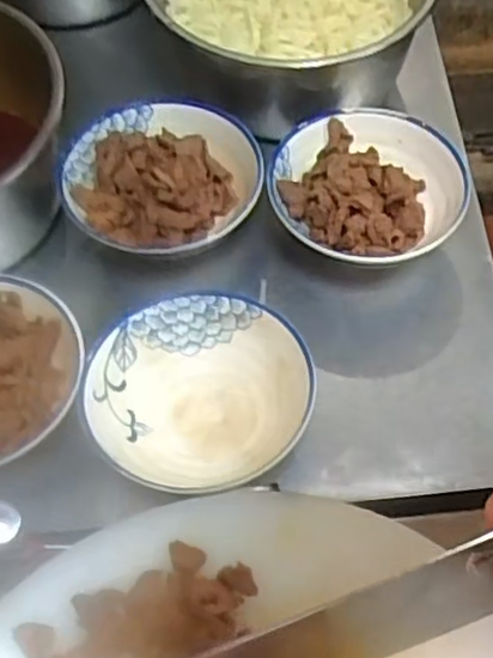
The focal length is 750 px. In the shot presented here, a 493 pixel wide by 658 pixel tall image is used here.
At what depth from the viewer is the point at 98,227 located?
683 mm

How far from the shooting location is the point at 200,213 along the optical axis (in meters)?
0.680

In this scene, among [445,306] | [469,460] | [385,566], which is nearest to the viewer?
[385,566]

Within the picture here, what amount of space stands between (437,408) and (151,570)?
0.271 meters

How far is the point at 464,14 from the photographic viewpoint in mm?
1797

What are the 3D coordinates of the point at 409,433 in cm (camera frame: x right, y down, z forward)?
(13.2, 8.4, 59.8)

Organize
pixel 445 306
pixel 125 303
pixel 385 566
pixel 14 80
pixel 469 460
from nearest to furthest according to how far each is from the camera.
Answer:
pixel 385 566
pixel 469 460
pixel 445 306
pixel 125 303
pixel 14 80

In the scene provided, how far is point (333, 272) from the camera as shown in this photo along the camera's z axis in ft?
2.283

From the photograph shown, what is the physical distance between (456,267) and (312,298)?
0.438 ft

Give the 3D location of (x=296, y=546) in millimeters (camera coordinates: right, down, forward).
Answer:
(32, 141, 475)

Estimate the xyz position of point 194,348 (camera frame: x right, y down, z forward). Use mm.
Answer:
(-41, 18, 624)

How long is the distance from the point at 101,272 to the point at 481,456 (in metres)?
0.383

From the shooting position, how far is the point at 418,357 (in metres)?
0.648

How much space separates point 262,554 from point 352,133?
417 millimetres

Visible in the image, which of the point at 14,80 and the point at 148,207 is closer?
the point at 148,207

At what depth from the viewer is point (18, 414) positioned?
0.581m

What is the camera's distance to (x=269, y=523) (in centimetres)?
48.7

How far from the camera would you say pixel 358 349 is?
0.654 m

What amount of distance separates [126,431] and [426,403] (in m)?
0.241

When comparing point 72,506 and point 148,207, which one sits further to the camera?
point 148,207

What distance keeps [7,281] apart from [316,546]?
33.6 centimetres

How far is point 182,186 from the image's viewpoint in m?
0.682

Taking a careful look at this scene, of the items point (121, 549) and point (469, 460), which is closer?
point (121, 549)
